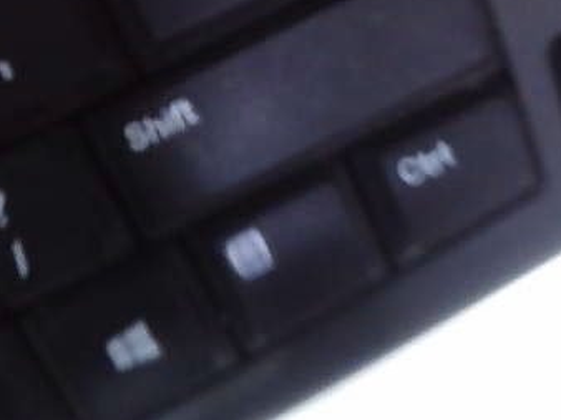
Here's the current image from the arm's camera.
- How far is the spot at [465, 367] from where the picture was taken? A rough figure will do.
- It's roughly 13 cm from the lens.
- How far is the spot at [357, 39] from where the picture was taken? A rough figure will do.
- It's roughly 9 cm from the lens.
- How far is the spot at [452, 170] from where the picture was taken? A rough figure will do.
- It's roughly 10 cm from the lens.
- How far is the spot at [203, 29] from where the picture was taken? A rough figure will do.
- It's roughly 9 cm from the lens.
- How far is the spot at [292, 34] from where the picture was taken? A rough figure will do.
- It's roughly 9 cm from the lens.
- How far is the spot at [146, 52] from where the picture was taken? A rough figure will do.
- It's roughly 9 cm from the lens.
